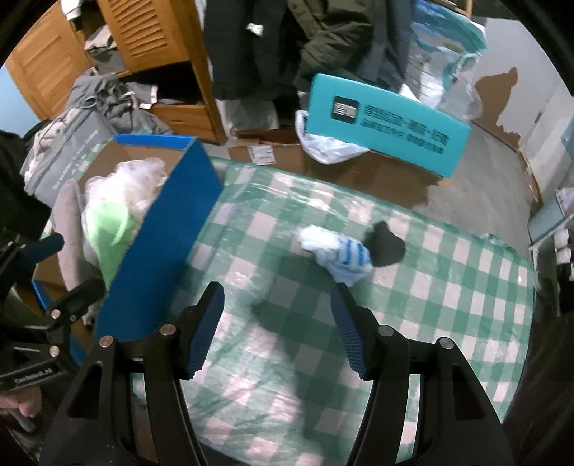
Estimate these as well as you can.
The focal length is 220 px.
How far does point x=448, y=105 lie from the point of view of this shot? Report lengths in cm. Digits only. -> 29.8
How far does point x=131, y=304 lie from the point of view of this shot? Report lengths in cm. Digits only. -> 19.3
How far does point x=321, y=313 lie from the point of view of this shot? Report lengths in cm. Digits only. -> 25.4
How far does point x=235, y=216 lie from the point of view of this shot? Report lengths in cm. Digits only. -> 29.6
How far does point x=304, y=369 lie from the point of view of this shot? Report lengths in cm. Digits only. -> 22.6
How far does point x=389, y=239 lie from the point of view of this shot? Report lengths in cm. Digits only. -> 23.0
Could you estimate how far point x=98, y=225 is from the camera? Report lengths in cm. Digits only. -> 19.7
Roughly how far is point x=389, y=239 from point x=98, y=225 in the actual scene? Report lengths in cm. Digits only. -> 34.0
